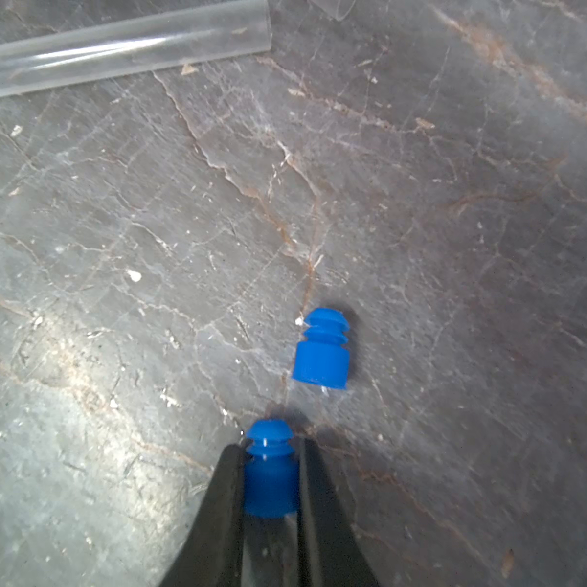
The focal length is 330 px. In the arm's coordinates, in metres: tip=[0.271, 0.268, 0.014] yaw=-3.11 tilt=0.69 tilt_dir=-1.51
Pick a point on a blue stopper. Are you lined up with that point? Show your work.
Blue stopper: pixel (269, 483)
Going straight down, the gripper lands at: (266, 472)
Offset right in the image: about 0.001 m
Offset up in the image: about 0.000 m
Image right, in the arm's axes = (cos(yaw), sin(yaw)) = (cos(-3.11), sin(-3.11)) = (-1.000, -0.032)
Image up, in the arm's axes = (-sin(yaw), cos(yaw)) = (0.032, -1.000)
Move = offset right * image right + offset up * image up = 0.001 * (-1.000, -0.032) + 0.000 * (0.032, -1.000) = (-0.001, 0.000) m
Target = tip + move = (0.271, 0.268) + (-0.001, 0.000) = (0.270, 0.268) m
Length of the move = sqrt((-0.001)^2 + 0.000^2) = 0.001 m
Lined up (within 0.02 m)? 0.001 < 0.02, so yes
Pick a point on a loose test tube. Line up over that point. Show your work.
Loose test tube: pixel (66, 55)
Going straight down, the gripper lands at: (266, 472)
Offset right in the image: about -0.079 m
Offset up in the image: about 0.137 m
Image right, in the arm's axes = (cos(yaw), sin(yaw)) = (cos(-3.11), sin(-3.11)) = (-1.000, -0.032)
Image up, in the arm's axes = (-sin(yaw), cos(yaw)) = (0.032, -1.000)
Move = offset right * image right + offset up * image up = -0.079 * (-1.000, -0.032) + 0.137 * (0.032, -1.000) = (0.083, -0.134) m
Target = tip + move = (0.271, 0.268) + (0.083, -0.134) = (0.354, 0.134) m
Length of the move = sqrt(0.083^2 + (-0.134)^2) = 0.158 m
Lined up already (within 0.02 m)? 0.158 >= 0.02, so no
